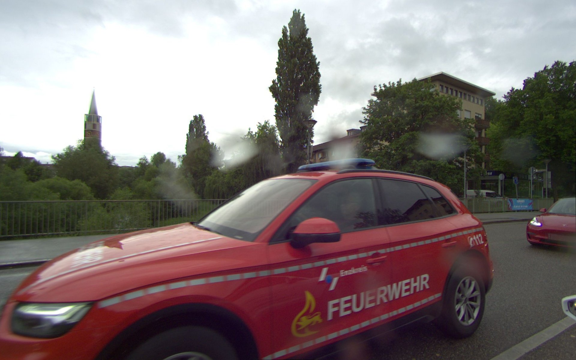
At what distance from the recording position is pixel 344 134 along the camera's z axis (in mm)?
68174

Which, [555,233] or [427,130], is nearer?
[555,233]

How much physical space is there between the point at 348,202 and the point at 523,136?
38939 mm

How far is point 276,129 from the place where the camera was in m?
57.9

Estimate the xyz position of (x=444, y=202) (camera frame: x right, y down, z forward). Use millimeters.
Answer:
(1631, 208, 3120)

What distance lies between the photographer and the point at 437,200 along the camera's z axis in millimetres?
2819

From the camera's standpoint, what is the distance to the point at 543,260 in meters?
7.80

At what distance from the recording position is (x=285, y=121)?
181 ft

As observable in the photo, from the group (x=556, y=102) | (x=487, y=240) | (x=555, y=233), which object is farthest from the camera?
(x=556, y=102)

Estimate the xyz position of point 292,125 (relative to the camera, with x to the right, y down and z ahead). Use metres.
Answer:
(0.52, -9.87, 53.52)

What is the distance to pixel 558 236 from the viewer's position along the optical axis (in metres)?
7.68

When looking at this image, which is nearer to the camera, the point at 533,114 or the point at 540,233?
the point at 540,233

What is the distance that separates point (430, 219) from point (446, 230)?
0.24 meters

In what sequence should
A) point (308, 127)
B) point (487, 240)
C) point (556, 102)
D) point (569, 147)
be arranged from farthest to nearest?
1. point (556, 102)
2. point (569, 147)
3. point (308, 127)
4. point (487, 240)

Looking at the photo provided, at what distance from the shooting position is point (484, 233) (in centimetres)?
321

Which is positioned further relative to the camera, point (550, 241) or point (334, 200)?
point (550, 241)

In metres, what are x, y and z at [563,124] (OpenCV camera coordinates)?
(27.92, -5.64, 30.21)

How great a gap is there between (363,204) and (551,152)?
4729cm

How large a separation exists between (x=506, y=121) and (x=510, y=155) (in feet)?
12.6

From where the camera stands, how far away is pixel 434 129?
29.8 metres

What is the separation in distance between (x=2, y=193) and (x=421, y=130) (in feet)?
123

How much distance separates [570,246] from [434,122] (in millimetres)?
24771

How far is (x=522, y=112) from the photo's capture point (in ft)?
104
